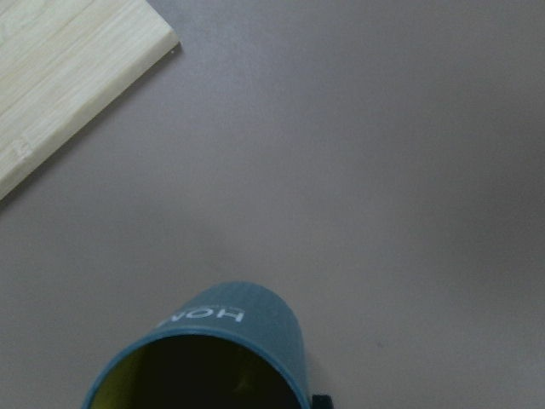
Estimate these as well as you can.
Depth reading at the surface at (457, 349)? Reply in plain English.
The depth of the surface at (457, 349) is 26.7 cm.
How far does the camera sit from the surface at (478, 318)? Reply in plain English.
From where the picture was taken, the surface at (478, 318) is about 26.9 cm away.
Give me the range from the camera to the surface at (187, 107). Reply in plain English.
Measured from the camera, the surface at (187, 107) is 30.2 cm away.
